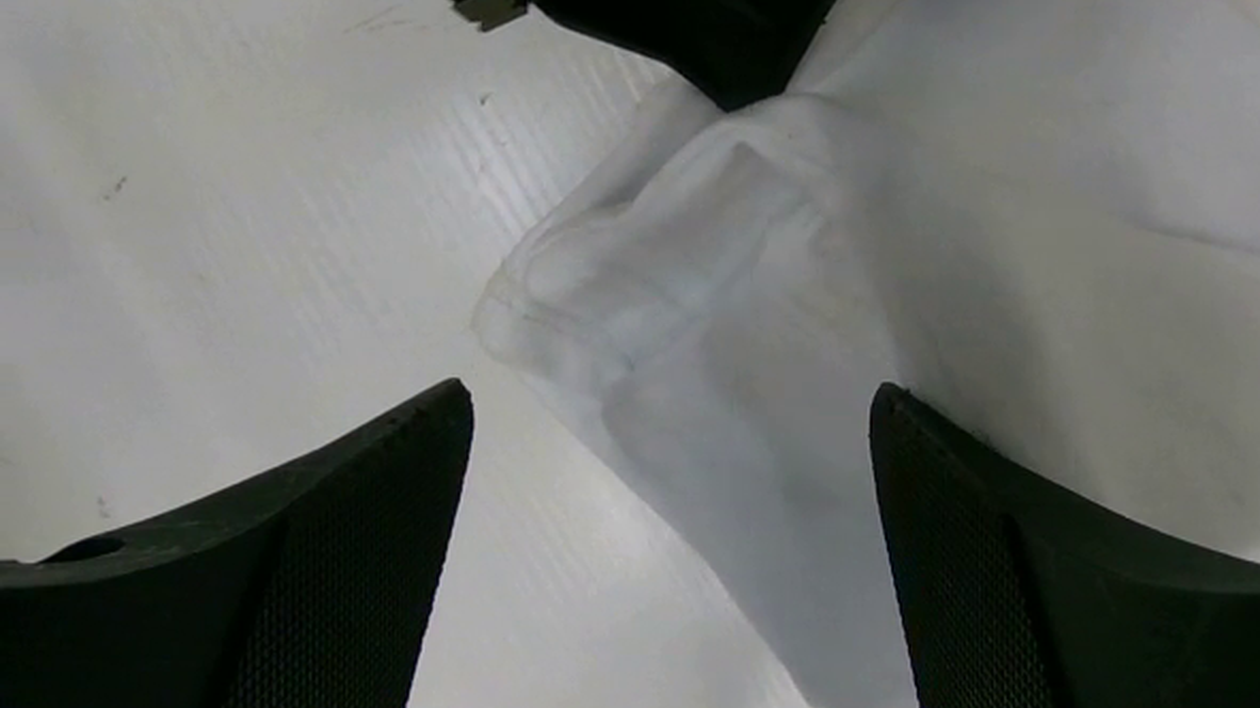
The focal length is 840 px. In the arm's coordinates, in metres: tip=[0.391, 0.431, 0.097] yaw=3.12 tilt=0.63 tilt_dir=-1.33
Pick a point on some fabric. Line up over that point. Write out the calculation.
Fabric: at (1050, 190)
Going straight down, the gripper lands at: (727, 301)
Error right in the picture ≈ 0.074 m
Error up in the picture ≈ 0.029 m
Picture right, in the arm's axes = (cos(yaw), sin(yaw)) = (cos(3.12), sin(3.12)) = (-1.000, 0.022)
Picture up, in the arm's axes = (-sin(yaw), cos(yaw)) = (-0.022, -1.000)
Move = error right × picture right + error up × picture up = 0.074 × (-1.000, 0.022) + 0.029 × (-0.022, -1.000) = (-0.075, -0.027) m
Target = tip + move = (0.391, 0.431) + (-0.075, -0.027) = (0.316, 0.404) m
Distance to move = √((-0.075)² + (-0.027)²) = 0.080 m
Lined up before the move (within 0.02 m)? 0.080 ≥ 0.02, so no
